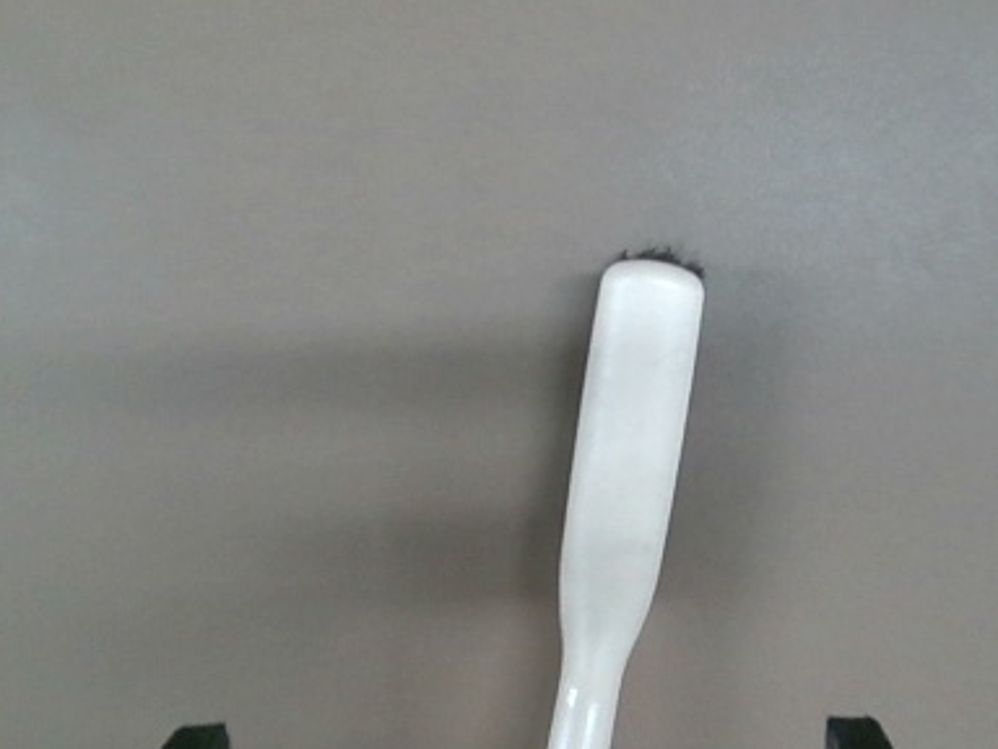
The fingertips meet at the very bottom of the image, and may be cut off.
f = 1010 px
Estimate how much forward motion is left before the fingertips draw even with the brush handle seen at [586, 698]. Round it. Reply in plain English. 8 in more.
